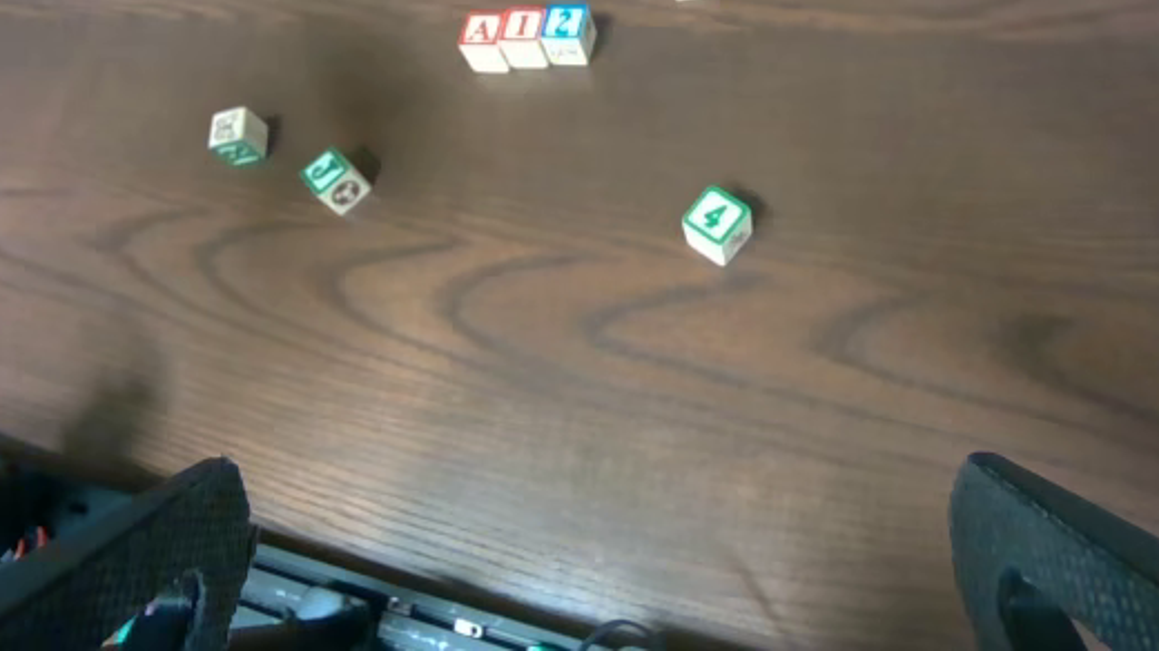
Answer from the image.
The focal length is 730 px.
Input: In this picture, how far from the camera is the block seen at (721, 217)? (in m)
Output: About 0.414 m
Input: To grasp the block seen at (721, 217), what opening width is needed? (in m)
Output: About 0.037 m
